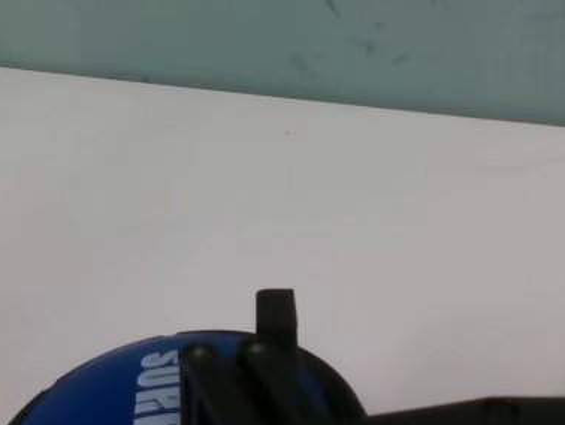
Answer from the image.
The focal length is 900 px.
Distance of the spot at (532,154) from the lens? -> 340 millimeters
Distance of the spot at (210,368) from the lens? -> 143 millimeters
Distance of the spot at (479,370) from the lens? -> 240 millimeters
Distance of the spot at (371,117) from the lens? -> 390 millimeters
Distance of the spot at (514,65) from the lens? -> 359 millimeters
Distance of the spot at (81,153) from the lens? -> 398 millimeters
